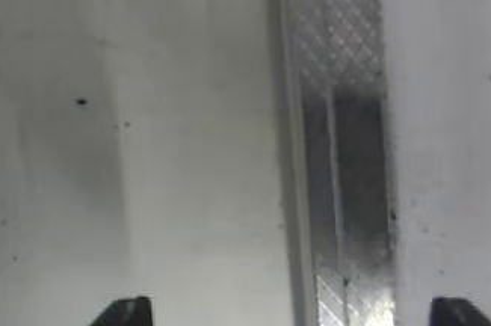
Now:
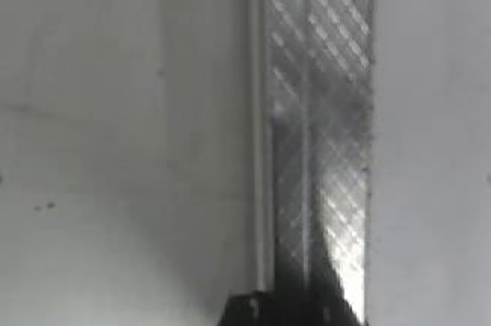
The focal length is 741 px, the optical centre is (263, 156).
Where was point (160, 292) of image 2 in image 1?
[221, 205]
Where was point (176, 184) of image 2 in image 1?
[230, 114]
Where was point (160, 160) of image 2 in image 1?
[217, 94]
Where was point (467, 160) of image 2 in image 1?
[467, 86]
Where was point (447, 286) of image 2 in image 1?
[460, 197]
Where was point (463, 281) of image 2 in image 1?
[473, 193]
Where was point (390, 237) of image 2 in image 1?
[407, 154]
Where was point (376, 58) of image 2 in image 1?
[384, 2]
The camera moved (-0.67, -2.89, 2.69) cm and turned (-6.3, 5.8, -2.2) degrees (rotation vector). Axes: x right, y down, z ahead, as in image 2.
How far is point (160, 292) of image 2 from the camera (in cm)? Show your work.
In image 1: (221, 205)
Lens distortion: small
Without the rotation = (221, 205) rotated by (6.3, -5.8, 2.2) degrees = (145, 120)
Parallax in y = 120 − 292 = -172 px
Pixels from centre = 120 − 156 = -36 px
Depth = (focal length × move down − pixels from centre × move ahead) / parallax = (741 × (-2.89) − (-36) × 2.69) / (-172) = (-2141.49 − (-96.84)) / (-172) = -2044.65 / (-172) = 11.9 cm
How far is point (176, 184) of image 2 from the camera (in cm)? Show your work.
In image 1: (230, 114)
Lens distortion: small
Without the rotation = (230, 114) rotated by (6.3, -5.8, 2.2) degrees = (157, 28)
Parallax in y = 28 − 184 = -156 px
Pixels from centre = 28 − 156 = -128 px
Depth = (focal length × move down − pixels from centre × move ahead) / parallax = (741 × (-2.89) − (-128) × 2.69) / (-156) = (-2141.49 − (-344.32)) / (-156) = -1797.17 / (-156) = 11.5 cm
